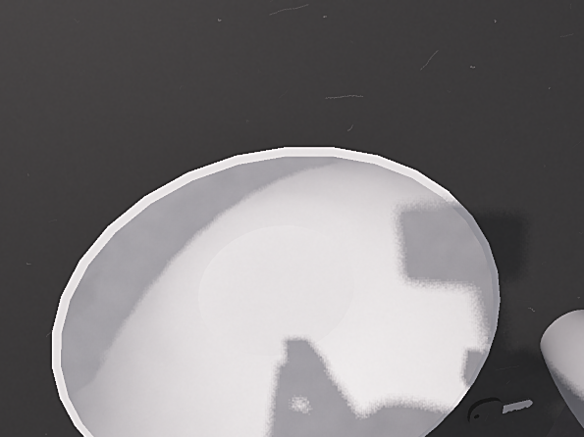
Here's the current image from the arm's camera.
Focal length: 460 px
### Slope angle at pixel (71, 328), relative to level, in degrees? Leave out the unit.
65

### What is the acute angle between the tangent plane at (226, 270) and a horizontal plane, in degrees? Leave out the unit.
0

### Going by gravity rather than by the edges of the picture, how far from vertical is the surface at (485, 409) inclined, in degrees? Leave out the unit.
89

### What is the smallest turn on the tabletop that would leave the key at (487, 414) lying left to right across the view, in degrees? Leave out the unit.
5

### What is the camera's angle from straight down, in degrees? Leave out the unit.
28

